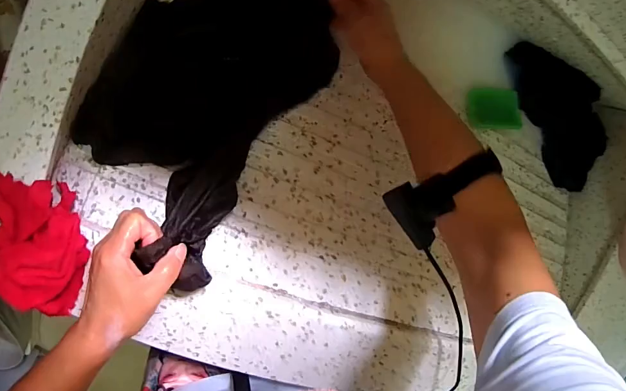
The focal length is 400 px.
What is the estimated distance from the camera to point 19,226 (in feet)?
0.986

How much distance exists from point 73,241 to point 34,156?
8.9cm

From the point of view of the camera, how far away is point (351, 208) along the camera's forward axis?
0.471 m

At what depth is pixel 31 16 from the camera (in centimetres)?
26.2

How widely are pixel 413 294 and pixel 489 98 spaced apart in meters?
0.321

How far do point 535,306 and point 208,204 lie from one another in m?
0.305

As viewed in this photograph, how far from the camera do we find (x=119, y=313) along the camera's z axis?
271mm

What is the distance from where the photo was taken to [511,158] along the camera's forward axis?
0.628 m

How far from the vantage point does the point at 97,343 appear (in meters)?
0.262

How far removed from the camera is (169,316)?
0.381 m

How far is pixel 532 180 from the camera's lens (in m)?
0.629

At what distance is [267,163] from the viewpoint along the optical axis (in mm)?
442

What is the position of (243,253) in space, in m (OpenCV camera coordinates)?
(-0.073, 0.063, 0.413)

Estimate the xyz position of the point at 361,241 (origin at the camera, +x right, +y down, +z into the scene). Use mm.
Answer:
(57, 55, 467)

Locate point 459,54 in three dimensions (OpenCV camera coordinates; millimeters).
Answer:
(230, -213, 555)

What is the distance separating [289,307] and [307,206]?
0.380ft
